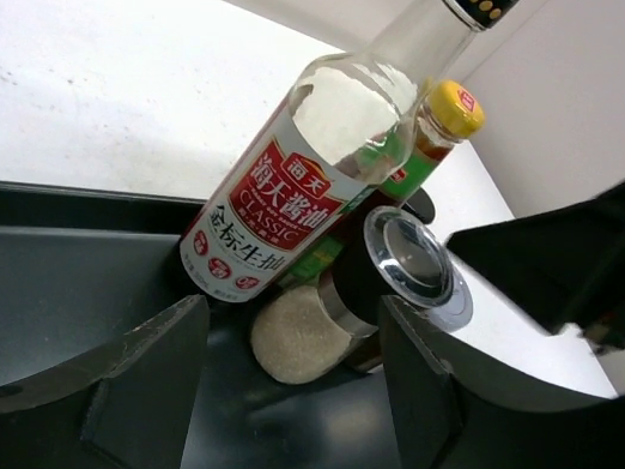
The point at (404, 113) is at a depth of 20.9 cm.
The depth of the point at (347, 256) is 25.0 cm.
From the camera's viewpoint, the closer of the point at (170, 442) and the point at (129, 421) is the point at (129, 421).
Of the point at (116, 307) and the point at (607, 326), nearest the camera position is the point at (607, 326).
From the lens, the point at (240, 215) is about 24.4 cm away.
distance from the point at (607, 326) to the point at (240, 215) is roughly 18.6 cm
